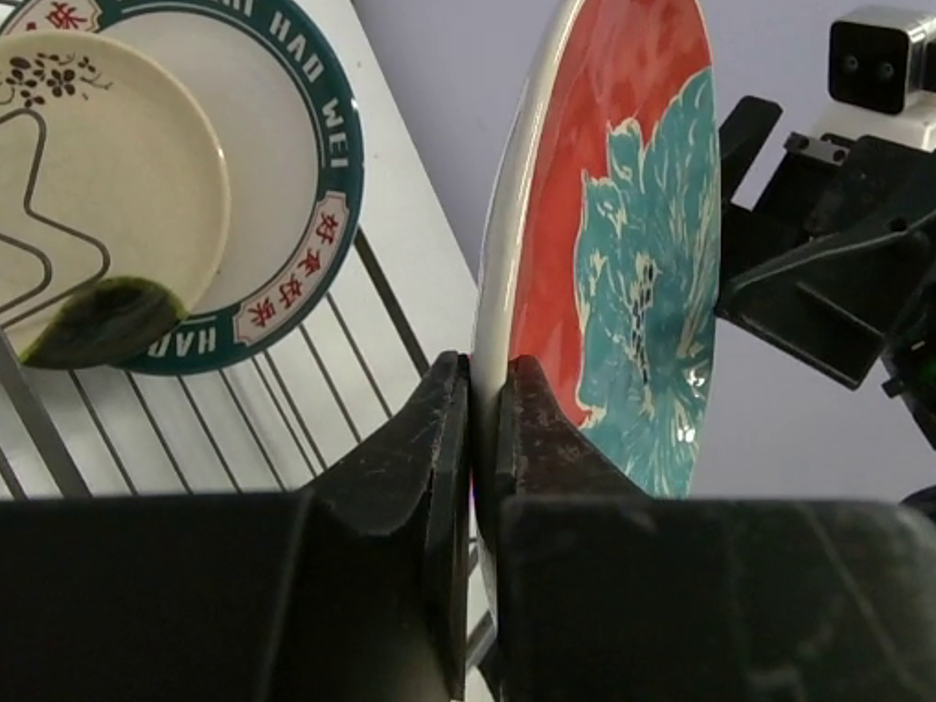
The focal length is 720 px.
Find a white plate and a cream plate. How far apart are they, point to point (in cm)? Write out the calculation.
White plate: pixel (194, 10), depth ~ 33.3 cm
Cream plate: pixel (113, 188), depth ~ 31.2 cm
Difference in the image plane ~ 9.0 cm
Depth difference = 33.3 - 31.2 = 2.1 cm
Total distance = sqrt(difference in the image plane**2 + depth difference**2) = sqrt(9.0**2 + 2.1**2) = 9.2 cm
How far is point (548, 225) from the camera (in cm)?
18.2
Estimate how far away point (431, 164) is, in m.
0.964
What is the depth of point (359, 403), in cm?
57.0
